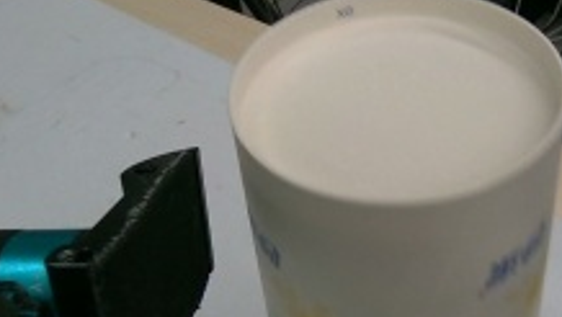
Would you say point x=32, y=266 is behind point x=174, y=47, depth-wise, from the camera's view? Answer: No
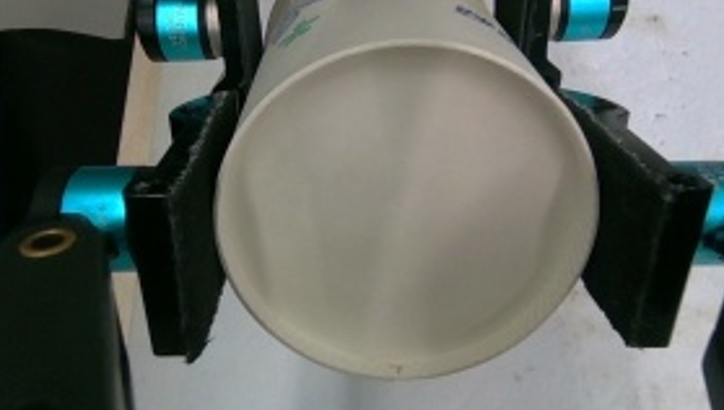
Would you say point x=336, y=408 is behind the cup located at x=400, y=281, depth-wise, from the camera's view? Answer: Yes
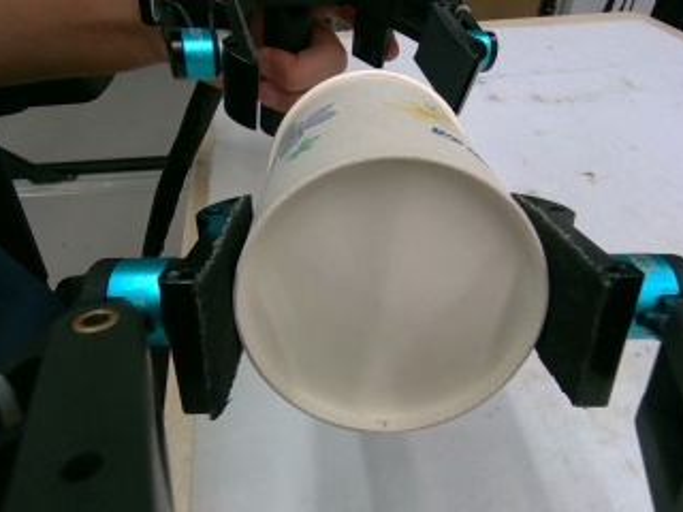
Would you say point x=56, y=82 is behind the cup located at x=387, y=214, depth-wise, from the camera's view? Answer: Yes
